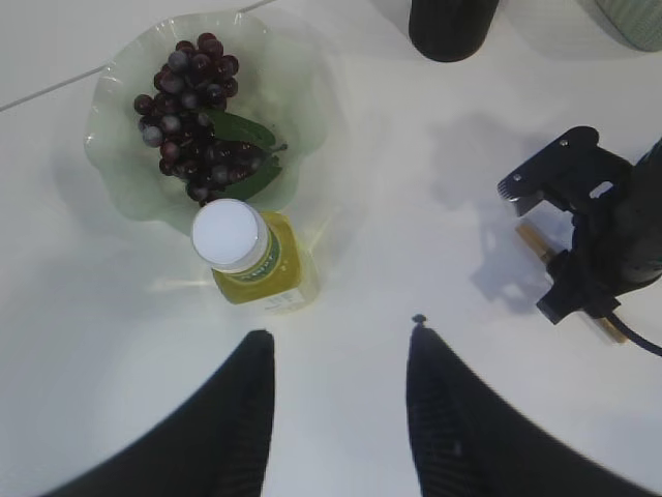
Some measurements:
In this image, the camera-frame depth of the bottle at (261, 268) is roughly 31 cm.
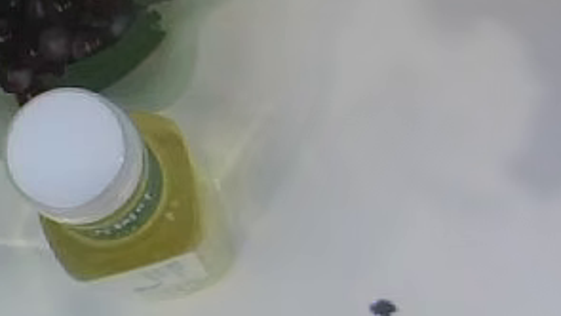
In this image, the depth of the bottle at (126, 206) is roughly 30 cm.
